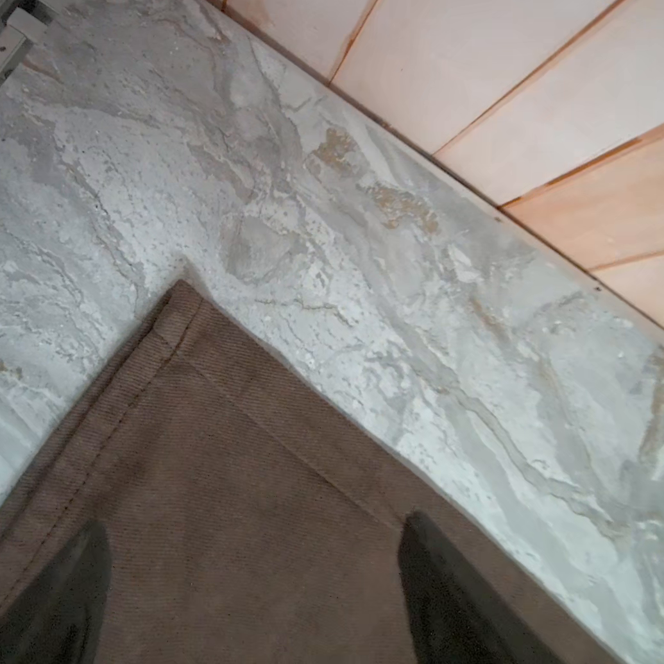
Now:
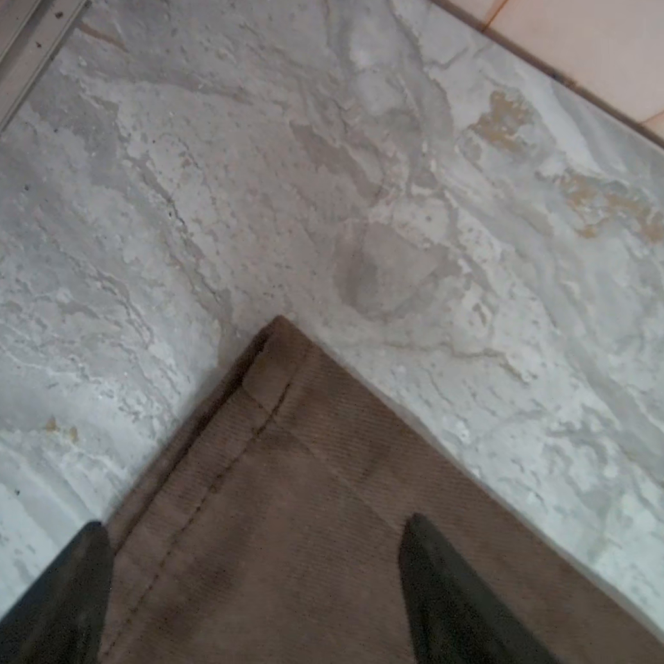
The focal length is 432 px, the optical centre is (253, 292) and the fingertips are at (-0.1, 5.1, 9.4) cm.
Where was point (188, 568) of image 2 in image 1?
[113, 465]
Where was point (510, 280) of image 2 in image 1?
[340, 257]
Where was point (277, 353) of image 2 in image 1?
[178, 305]
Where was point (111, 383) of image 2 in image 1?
[49, 333]
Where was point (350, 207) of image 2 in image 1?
[231, 204]
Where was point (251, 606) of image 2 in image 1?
[160, 489]
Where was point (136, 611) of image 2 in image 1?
[73, 500]
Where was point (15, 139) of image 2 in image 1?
out of view
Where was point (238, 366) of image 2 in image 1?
[150, 317]
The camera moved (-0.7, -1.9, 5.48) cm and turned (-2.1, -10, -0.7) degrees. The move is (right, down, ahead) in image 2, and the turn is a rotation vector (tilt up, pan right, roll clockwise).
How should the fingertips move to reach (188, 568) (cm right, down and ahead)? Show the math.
In image 1: (113, 465)
Lens distortion: small
Corrected for the turn = (113, 465) rotated by (2.1, 10, 0.7) degrees = (192, 439)
Shift in y = 439 - 568 = -129 px
Pixels from centre = 439 - 292 = 147 px
Depth = (focal length * move down - pixels from centre * move ahead) / shift = (432 * (-1.9) - 147 * 5.48) / (-129) = (-820.8 - 805.56) / (-129) = -1626.36 / (-129) = 12.6 cm
Right of the camera ~ -1.9 cm
Down from the camera ~ 7.5 cm
Offset = (right, down, depth) - fingertips = (-1.9, 7.5, 12.6) - (-0.1, 5.1, 9.4) = (-1.8, 2.4, 3.2) cm
Between the fingers? no
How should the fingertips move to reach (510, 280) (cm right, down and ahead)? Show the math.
In image 1: (340, 257)
Lens distortion: small
Corrected for the turn = (340, 257) rotated by (2.1, 10, 0.7) degrees = (423, 240)
Shift in x = 423 - 510 = -87 px
Pixels from centre = 423 - 253 = 170 px
Depth = (focal length * move right - pixels from centre * move ahead) / shift = (432 * (-0.7) - 170 * 5.48) / (-87) = (-302.4 - 931.6) / (-87) = -1234 / (-87) = 14.2 cm
Right of the camera = (x - centre x) * depth / focal length = (510 - 253) * 14.2 / 432 = 8.4 cm
Down from the camera = (y - centre y) * depth / focal length = (280 - 292) * 14.2 / 432 = -0.4 cm
Offset = (right, down, depth) - fingertips = (8.4, -0.4, 14.2) - (-0.1, 5.1, 9.4) = (8.5, -5.5, 4.8) cm
Between the fingers? no
